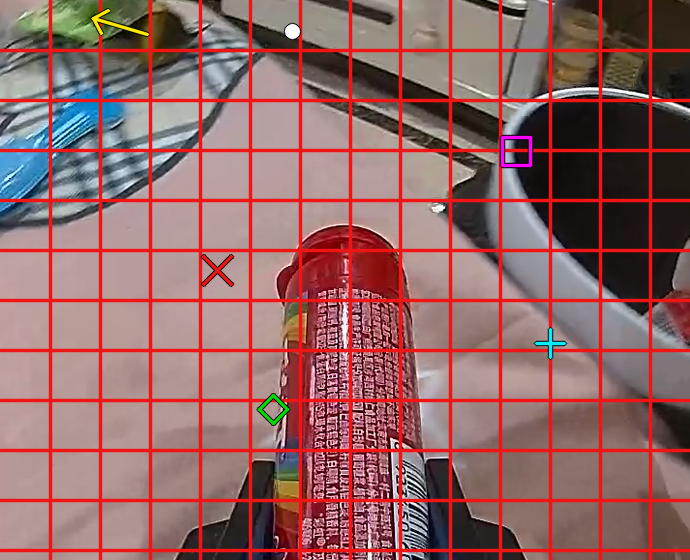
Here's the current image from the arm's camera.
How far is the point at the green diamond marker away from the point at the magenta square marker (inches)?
roughly 6.3 inches
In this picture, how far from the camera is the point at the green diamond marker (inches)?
roughly 7.0 inches
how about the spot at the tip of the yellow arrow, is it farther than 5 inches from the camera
yes
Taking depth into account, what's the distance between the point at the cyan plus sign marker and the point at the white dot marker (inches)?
roughly 47.5 inches
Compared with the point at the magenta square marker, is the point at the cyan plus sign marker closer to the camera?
yes
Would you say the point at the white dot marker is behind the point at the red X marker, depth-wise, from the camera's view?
yes
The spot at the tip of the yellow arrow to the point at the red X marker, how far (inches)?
roughly 8.0 inches
